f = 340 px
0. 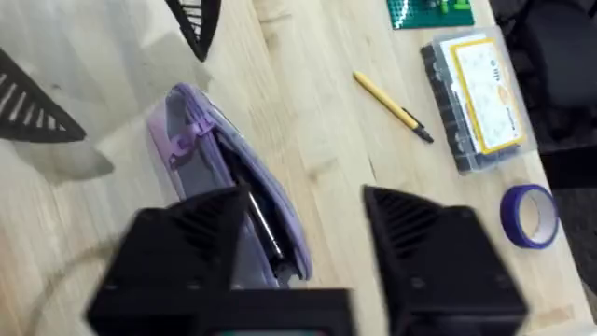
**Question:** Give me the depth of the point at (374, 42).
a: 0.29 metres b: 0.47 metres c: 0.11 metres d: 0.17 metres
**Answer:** b

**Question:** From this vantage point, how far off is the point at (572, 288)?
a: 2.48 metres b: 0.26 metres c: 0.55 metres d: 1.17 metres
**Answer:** c

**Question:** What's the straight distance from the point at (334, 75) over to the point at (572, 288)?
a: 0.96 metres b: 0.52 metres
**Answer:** b

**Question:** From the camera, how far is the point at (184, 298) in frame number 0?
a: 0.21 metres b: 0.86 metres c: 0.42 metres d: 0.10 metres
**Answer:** d

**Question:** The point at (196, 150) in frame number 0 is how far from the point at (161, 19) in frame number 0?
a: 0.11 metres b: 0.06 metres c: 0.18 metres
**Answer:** c

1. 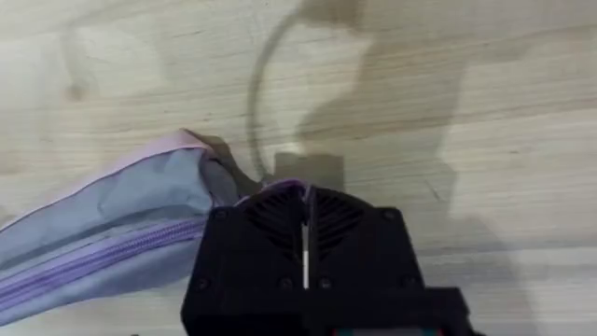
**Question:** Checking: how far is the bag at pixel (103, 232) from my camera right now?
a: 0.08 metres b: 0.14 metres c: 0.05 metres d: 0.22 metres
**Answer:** d

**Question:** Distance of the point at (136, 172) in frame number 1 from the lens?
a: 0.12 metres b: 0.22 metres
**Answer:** b

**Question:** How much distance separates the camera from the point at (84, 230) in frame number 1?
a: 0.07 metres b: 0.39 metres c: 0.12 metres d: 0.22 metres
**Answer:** d

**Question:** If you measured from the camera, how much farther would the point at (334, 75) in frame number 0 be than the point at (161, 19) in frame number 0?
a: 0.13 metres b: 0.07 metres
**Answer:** b

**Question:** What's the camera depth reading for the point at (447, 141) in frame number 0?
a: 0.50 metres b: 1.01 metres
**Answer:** a

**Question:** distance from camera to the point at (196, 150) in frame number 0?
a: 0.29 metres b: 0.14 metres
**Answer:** a

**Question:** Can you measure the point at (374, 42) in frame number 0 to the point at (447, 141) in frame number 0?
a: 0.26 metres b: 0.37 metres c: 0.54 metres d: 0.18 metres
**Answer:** d

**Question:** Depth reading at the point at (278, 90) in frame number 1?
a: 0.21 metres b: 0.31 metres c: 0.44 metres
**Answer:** a

